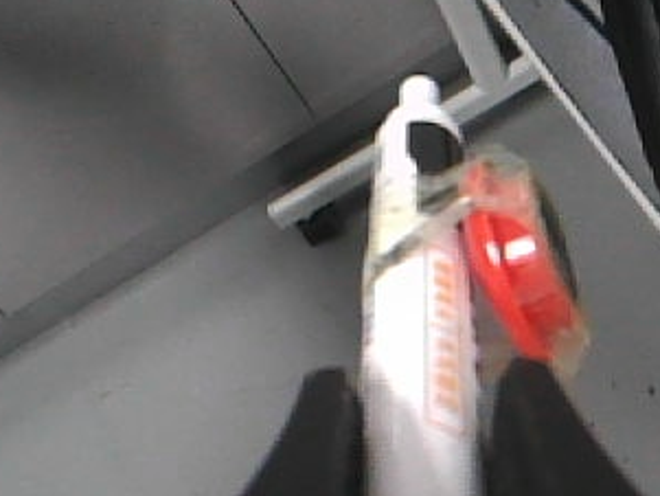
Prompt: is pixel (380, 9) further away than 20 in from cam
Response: Yes

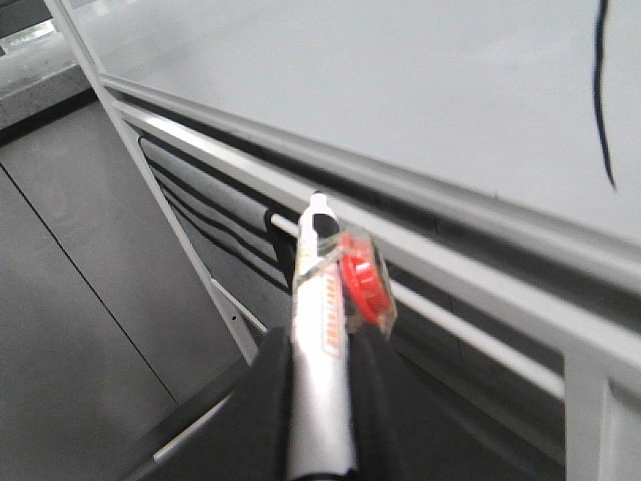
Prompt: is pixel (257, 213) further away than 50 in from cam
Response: No

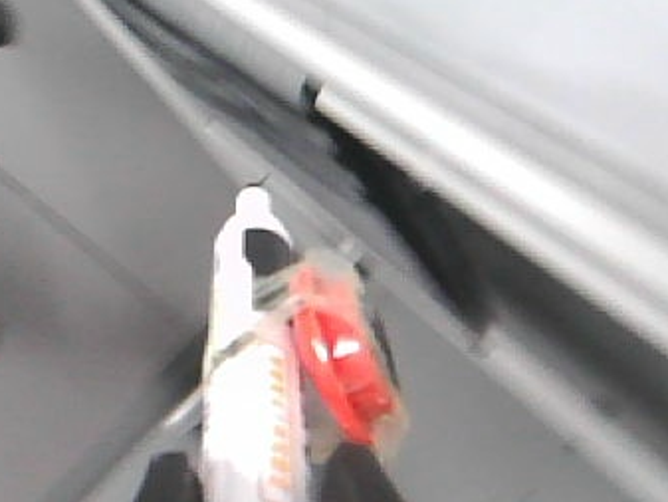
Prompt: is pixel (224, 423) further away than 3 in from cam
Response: Yes

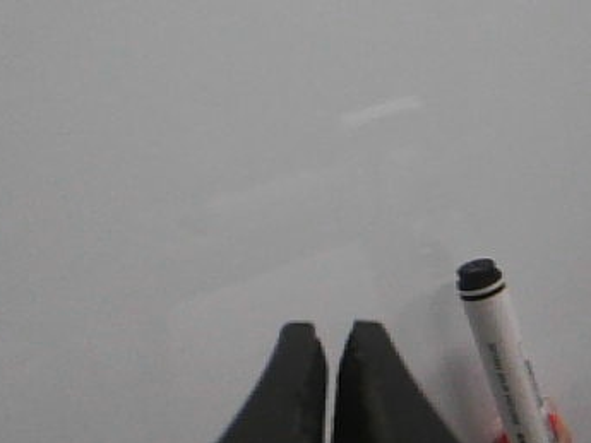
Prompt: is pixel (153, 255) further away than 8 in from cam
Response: Yes

